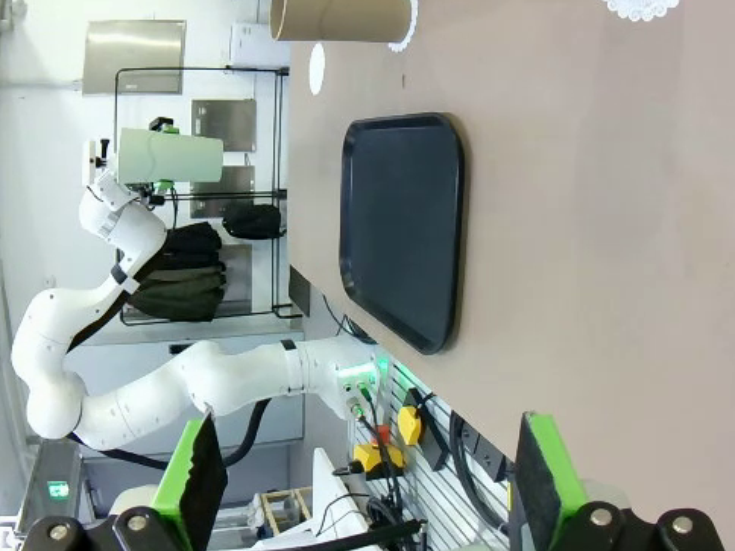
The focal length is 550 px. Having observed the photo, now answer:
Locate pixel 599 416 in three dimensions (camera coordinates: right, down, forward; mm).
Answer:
(172, 104, 374)

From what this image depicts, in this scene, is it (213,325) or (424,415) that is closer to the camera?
(424,415)

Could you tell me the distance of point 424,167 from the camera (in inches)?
23.98

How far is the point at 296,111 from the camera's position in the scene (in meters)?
1.107

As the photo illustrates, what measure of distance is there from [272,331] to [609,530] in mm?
4510

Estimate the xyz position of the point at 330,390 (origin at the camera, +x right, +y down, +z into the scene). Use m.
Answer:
(-0.075, 0.235, 1.104)

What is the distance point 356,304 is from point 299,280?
3.792m

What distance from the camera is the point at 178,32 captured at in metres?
3.929

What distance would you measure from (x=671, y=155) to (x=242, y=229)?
406.7 centimetres

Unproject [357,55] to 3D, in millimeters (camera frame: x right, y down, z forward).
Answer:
(-14, -330, 780)

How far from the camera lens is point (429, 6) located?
574mm

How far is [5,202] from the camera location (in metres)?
3.720

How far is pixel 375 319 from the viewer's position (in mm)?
728

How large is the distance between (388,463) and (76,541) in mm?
988

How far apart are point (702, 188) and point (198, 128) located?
431.7cm

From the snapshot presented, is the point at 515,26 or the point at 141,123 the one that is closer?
the point at 515,26

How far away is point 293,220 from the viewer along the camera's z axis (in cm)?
117.6

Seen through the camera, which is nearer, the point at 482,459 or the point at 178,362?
the point at 482,459

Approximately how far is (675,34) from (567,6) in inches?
4.39

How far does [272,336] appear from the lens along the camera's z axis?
14.600 ft

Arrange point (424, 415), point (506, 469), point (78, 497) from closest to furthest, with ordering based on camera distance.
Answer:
point (506, 469) < point (424, 415) < point (78, 497)

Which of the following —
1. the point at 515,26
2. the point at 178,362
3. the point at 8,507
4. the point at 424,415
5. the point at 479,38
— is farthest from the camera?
the point at 8,507

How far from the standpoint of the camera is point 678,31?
0.283 m
